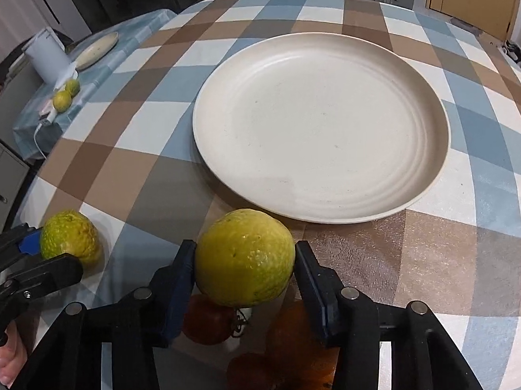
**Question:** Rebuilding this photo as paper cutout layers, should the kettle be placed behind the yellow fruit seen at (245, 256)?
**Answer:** yes

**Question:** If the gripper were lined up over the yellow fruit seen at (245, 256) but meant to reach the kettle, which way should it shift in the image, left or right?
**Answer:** left

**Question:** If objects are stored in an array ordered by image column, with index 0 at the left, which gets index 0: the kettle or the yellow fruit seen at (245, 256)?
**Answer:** the kettle

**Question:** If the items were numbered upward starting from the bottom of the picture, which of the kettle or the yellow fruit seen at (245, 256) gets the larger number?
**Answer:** the kettle

